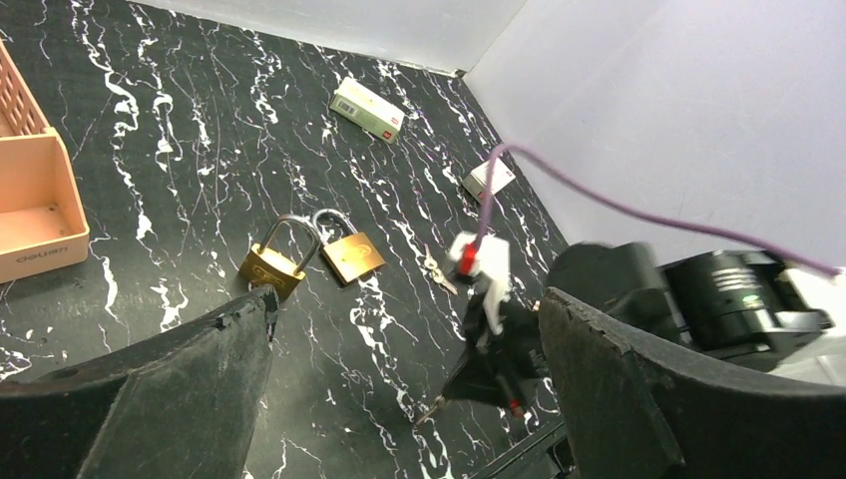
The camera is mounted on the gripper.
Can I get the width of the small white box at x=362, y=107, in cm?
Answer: approx. 5.8 cm
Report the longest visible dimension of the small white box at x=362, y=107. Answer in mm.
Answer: approx. 114 mm
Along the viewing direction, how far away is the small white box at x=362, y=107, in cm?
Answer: approx. 66.8 cm
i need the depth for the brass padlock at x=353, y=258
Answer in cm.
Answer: approx. 51.5 cm
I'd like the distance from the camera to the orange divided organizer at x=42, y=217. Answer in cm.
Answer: approx. 36.3 cm
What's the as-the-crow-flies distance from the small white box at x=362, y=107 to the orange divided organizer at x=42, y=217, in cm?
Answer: approx. 42.9 cm
